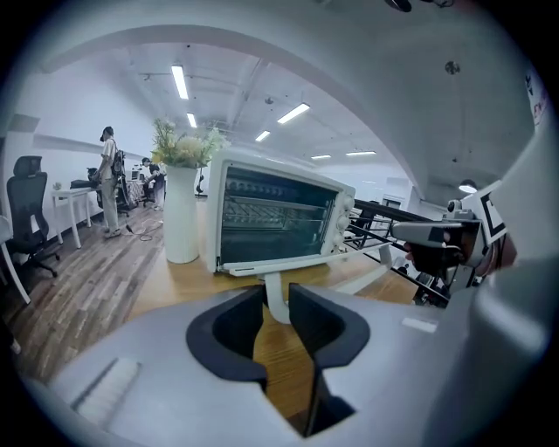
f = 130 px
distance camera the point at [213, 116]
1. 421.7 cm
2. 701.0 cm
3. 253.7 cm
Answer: 1. 421.7 cm
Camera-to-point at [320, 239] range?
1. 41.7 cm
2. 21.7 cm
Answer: 1. 41.7 cm
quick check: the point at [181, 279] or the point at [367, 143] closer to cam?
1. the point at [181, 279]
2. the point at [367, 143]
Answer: 1. the point at [181, 279]
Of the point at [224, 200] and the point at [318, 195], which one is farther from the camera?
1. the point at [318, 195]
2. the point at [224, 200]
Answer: 1. the point at [318, 195]
